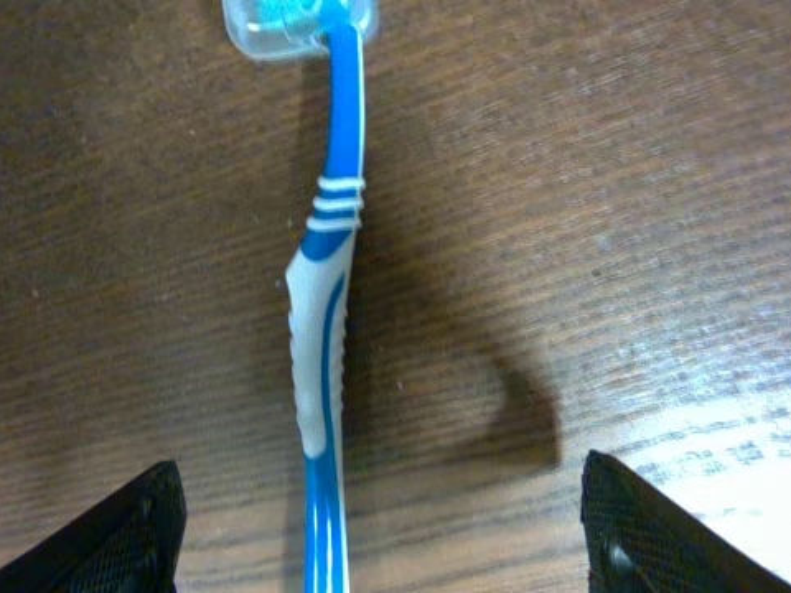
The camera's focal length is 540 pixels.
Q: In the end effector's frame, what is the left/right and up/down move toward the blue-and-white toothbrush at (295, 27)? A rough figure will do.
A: Left by 1 centimeter, up by 8 centimeters
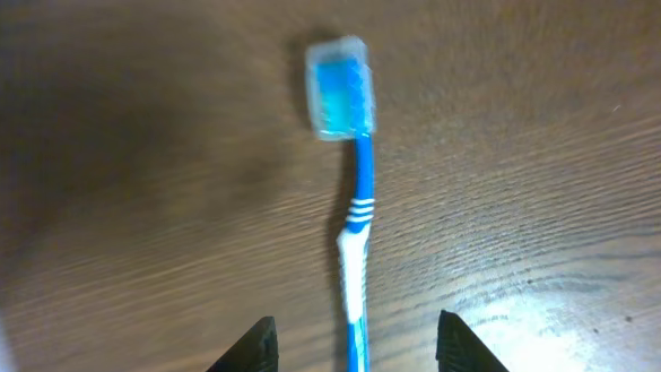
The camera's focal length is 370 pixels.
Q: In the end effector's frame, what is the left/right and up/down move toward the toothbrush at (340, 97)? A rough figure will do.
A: Left by 0 centimeters, up by 5 centimeters
